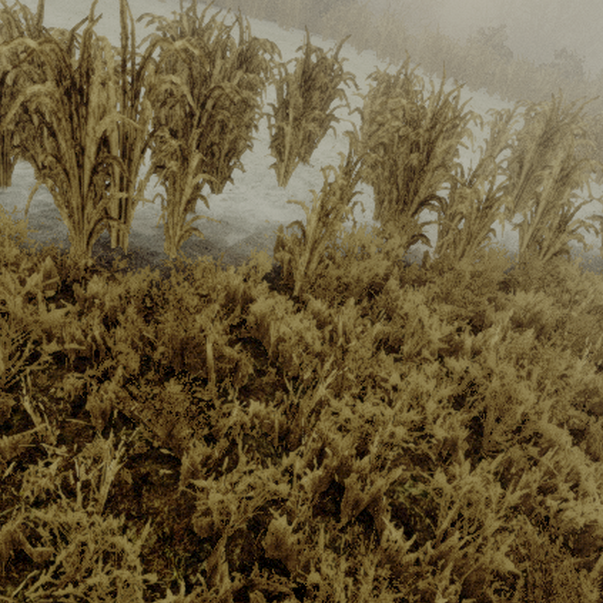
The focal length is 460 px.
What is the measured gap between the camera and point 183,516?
257 cm

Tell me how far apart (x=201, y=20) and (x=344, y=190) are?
3071 mm

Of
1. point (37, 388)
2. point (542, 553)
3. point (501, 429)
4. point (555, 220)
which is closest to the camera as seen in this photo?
point (542, 553)

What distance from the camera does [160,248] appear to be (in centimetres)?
440

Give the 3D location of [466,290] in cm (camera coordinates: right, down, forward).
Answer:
(155, -12, 415)

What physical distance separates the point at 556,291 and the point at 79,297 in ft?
15.5

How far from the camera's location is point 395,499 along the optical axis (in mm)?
2901

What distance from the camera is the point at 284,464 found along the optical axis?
7.93 feet

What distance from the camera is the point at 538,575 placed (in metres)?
2.12

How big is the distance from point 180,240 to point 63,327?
1369 mm

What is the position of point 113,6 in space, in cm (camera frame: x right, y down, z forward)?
(-593, -938, 1385)

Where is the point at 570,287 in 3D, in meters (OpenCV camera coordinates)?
(3.03, -0.18, 4.93)

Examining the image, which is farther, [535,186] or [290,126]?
[535,186]

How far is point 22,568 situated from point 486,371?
2780mm

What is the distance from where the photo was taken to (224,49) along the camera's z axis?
509cm

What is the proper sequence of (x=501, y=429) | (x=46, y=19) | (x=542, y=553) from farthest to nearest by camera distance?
1. (x=46, y=19)
2. (x=501, y=429)
3. (x=542, y=553)

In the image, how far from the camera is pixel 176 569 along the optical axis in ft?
7.81

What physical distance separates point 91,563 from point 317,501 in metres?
1.15

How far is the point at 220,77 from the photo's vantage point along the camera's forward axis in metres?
5.16

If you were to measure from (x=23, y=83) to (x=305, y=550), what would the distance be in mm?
4374

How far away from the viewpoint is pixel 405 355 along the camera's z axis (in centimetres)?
368

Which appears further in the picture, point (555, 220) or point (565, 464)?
point (555, 220)

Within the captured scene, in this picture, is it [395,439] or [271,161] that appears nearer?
[395,439]
